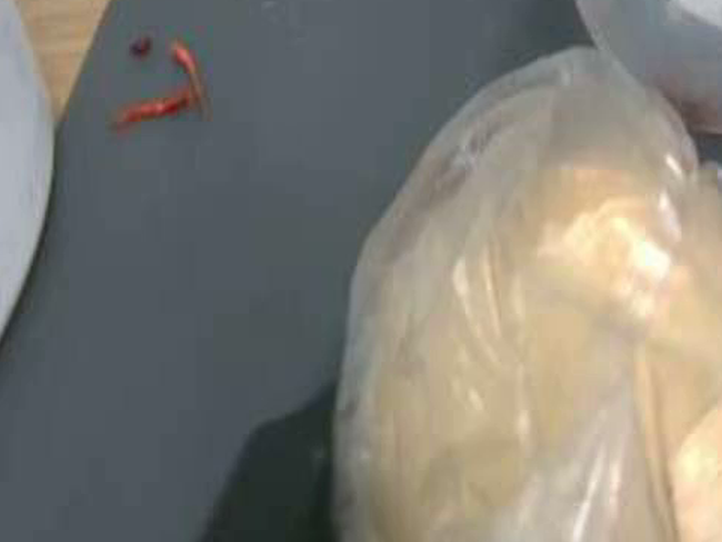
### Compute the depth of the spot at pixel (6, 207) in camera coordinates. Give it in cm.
Somewhere near 18 cm.

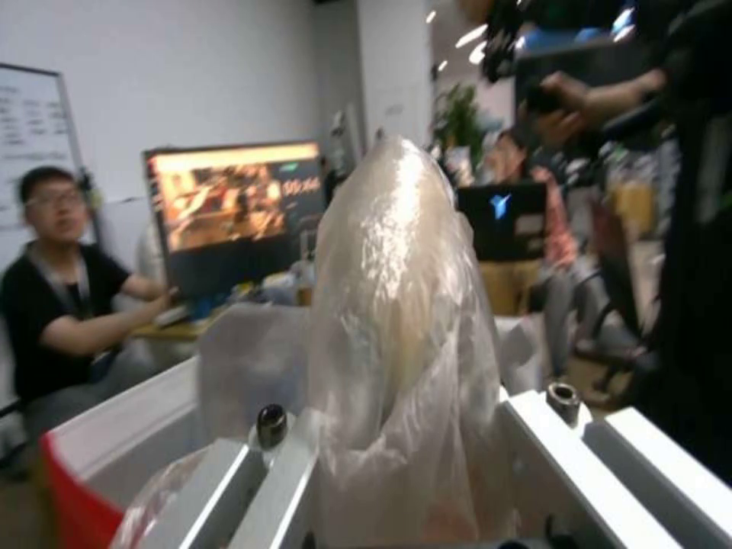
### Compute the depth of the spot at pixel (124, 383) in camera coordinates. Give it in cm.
Somewhere near 153 cm.

